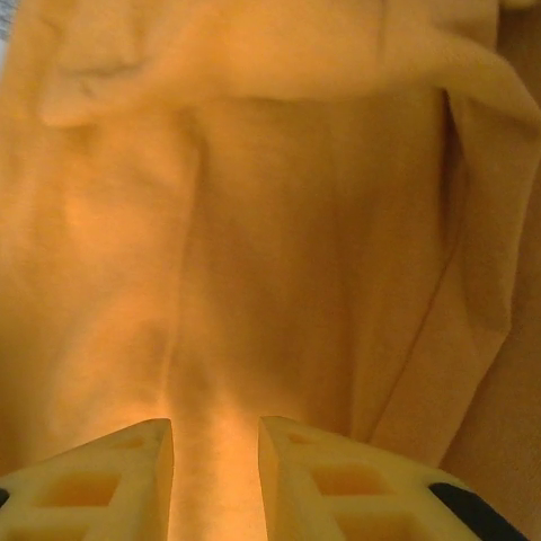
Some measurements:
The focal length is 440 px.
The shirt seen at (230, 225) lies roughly 2 inches from the fingertips.
